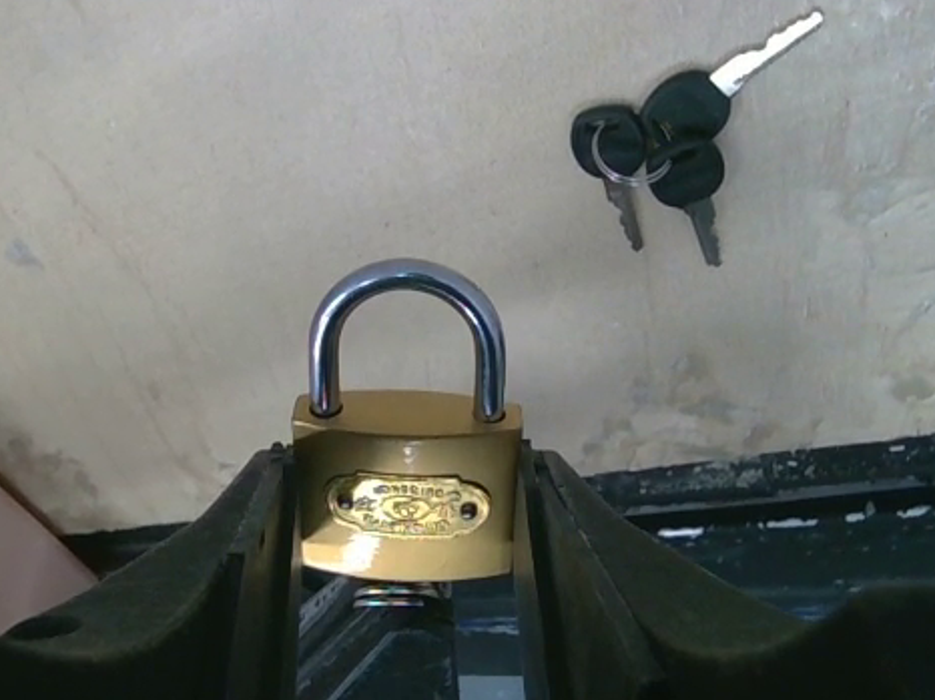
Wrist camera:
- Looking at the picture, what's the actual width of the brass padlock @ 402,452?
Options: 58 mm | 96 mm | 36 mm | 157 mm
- 36 mm
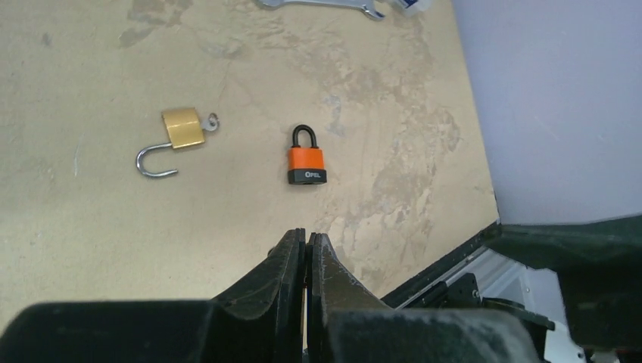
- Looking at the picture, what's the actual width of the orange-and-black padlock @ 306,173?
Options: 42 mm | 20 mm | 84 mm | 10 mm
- 42 mm
